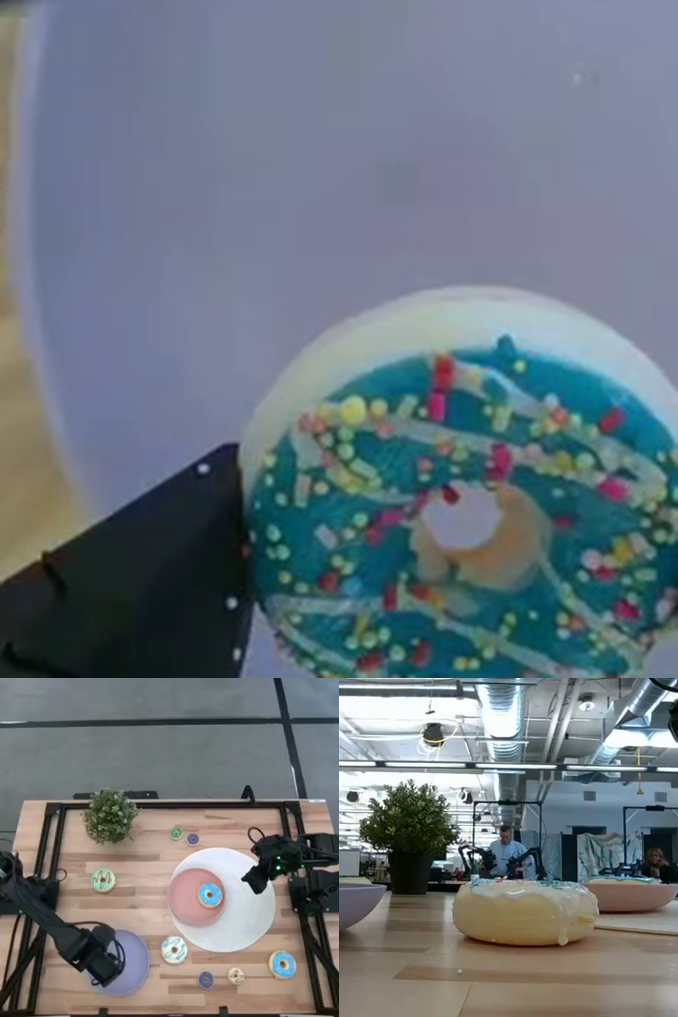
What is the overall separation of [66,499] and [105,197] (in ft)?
0.21

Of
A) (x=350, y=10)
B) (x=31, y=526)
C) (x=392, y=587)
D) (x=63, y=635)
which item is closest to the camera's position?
(x=63, y=635)

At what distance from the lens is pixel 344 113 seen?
0.12m

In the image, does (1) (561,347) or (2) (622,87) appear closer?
(1) (561,347)

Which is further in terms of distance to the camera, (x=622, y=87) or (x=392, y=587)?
(x=622, y=87)

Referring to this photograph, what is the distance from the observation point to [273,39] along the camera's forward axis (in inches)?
4.46

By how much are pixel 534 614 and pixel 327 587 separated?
2.0cm

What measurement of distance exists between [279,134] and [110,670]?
7.3cm

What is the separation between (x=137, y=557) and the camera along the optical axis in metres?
0.08

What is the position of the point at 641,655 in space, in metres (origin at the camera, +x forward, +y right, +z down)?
(0.093, 0.030, 0.031)

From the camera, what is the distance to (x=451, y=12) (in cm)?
11.6

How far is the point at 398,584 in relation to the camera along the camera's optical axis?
93mm

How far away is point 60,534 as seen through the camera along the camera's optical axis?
163mm

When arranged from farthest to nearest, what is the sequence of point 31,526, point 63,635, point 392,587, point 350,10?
point 31,526 → point 350,10 → point 392,587 → point 63,635

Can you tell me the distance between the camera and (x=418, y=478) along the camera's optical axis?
0.09m

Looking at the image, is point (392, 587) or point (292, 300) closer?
point (392, 587)

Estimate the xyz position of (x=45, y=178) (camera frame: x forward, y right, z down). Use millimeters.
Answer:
(115, -35, -19)

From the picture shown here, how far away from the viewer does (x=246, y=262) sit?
12.4 cm

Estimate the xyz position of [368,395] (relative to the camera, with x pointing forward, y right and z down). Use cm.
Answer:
(8.4, 0.3, 0.5)

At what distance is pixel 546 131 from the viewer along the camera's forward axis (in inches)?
4.85

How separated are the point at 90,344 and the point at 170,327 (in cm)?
1.0

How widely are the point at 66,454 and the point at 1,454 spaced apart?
30 mm

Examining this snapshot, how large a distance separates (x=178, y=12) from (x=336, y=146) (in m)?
0.03
